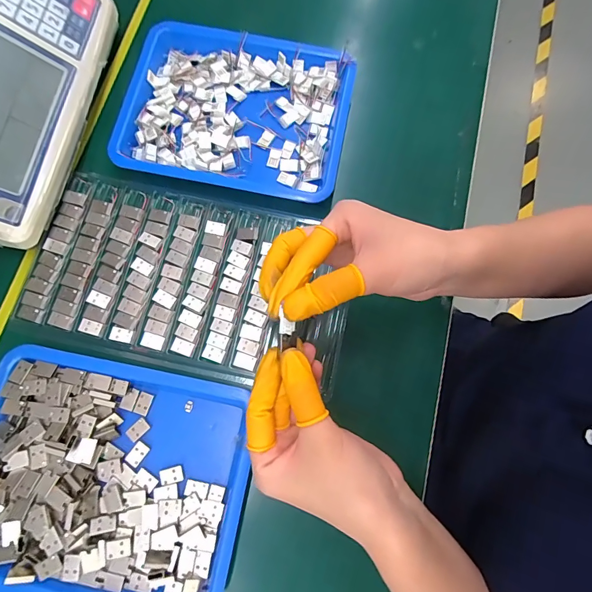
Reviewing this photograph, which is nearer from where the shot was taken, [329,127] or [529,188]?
[329,127]

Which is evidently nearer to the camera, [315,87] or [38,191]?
[38,191]

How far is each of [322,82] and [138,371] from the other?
1.100ft

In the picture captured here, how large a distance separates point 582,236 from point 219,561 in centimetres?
37.8

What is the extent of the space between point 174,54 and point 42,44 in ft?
0.391

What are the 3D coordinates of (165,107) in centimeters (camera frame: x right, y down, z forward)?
(-13.1, -19.0, 37.7)

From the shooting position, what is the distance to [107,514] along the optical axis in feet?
0.946

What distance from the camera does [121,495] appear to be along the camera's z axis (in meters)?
0.295

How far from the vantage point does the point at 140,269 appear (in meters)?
0.344

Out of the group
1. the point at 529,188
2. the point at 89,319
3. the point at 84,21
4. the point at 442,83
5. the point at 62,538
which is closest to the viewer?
the point at 62,538

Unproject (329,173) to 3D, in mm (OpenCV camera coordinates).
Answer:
(32, -117, 357)

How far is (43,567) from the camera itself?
27.4cm

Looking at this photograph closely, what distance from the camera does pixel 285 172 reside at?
0.373m

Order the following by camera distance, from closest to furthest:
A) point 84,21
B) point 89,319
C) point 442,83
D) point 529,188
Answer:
1. point 89,319
2. point 84,21
3. point 442,83
4. point 529,188

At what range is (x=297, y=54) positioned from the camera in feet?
1.266

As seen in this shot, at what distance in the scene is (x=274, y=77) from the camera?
39.6 cm

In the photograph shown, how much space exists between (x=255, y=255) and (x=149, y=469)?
0.665 feet

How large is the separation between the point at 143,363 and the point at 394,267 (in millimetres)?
236

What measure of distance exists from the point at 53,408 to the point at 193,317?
13.0cm

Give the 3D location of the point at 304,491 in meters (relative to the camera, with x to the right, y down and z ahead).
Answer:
(0.005, 0.116, 0.221)

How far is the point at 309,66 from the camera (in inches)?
15.40

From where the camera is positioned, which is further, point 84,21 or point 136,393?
point 84,21

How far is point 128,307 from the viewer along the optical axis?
0.335 meters
